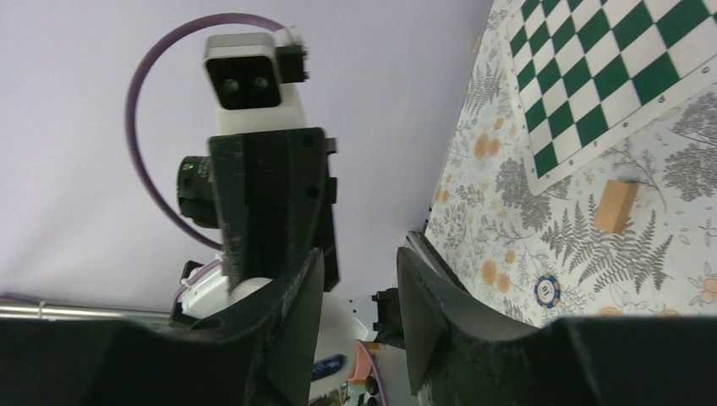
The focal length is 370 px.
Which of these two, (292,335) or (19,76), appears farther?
(19,76)

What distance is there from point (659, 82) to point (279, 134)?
1.175ft

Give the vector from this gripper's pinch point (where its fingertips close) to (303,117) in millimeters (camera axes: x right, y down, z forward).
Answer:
(-39, -80, 103)

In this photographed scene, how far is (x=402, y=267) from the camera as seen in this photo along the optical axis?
0.410ft

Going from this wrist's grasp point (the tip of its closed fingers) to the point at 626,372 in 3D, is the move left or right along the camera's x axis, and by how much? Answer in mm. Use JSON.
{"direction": "right", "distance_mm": 23}

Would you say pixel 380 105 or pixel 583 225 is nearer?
pixel 583 225

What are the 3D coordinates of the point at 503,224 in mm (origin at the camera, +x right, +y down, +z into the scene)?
(211, 26, 545)

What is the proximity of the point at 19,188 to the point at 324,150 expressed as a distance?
2.704 feet

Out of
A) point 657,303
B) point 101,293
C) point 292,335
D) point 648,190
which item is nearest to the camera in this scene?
point 292,335

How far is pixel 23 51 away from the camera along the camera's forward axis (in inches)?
25.19

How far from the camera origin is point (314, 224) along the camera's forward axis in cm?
20.5

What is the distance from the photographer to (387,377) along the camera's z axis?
91.2 centimetres

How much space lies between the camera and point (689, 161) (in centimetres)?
30.8

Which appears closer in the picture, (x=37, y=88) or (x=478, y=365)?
(x=478, y=365)

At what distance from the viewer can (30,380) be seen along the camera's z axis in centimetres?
3.1

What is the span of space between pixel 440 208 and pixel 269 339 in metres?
0.714

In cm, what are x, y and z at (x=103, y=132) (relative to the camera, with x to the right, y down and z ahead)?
(-50.8, -14.7, 71.2)

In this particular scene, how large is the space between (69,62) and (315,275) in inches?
31.48

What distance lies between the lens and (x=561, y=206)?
43.7cm

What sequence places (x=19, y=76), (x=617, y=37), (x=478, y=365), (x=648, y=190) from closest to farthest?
(x=478, y=365)
(x=648, y=190)
(x=617, y=37)
(x=19, y=76)

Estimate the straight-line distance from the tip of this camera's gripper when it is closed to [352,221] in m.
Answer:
0.732

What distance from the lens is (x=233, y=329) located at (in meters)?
0.067

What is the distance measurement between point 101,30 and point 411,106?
0.607 m

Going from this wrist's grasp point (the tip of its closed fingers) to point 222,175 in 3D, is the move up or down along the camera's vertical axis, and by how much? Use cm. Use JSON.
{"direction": "up", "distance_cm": 3.7}

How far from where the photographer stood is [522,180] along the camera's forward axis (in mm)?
516

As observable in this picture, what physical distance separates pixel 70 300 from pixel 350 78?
0.803m

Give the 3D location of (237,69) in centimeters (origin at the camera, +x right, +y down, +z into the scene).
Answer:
(-7.4, -8.2, 21.7)
